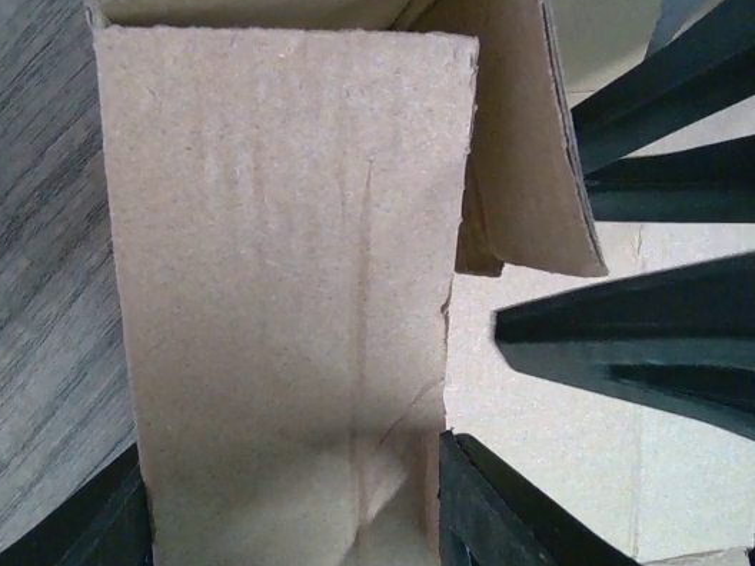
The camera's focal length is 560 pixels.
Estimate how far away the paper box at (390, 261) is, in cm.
7.5
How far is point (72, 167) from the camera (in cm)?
15.0
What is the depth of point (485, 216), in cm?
9.6
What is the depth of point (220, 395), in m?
0.077
